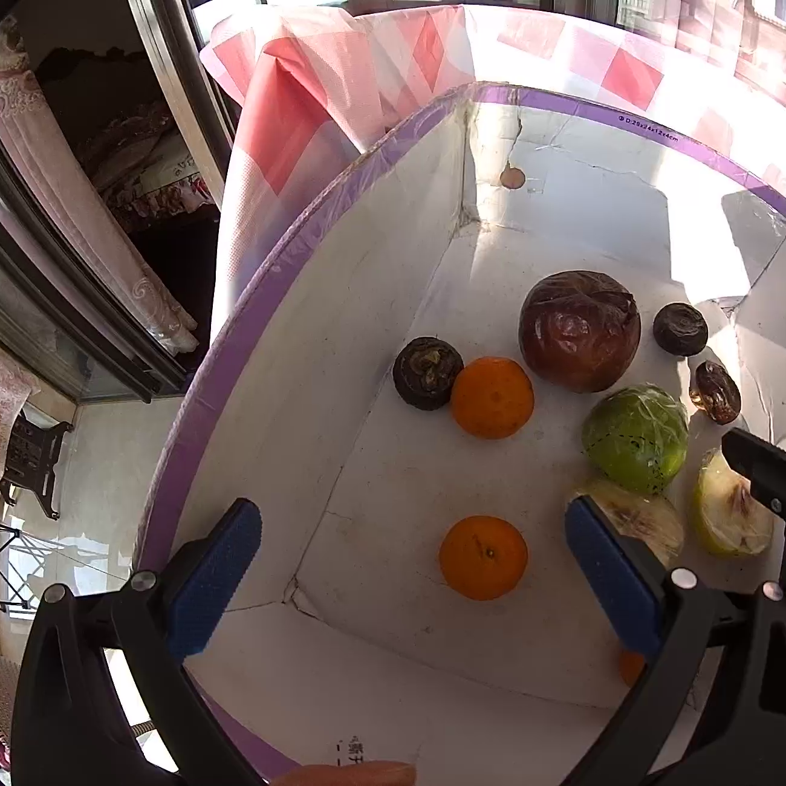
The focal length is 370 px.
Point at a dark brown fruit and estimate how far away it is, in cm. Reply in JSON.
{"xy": [427, 367], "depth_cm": 19.3}
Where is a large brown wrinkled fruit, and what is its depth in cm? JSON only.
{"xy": [578, 337], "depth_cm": 16.2}
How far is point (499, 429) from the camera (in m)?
0.176
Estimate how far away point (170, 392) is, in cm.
110.2
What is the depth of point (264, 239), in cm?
11.9
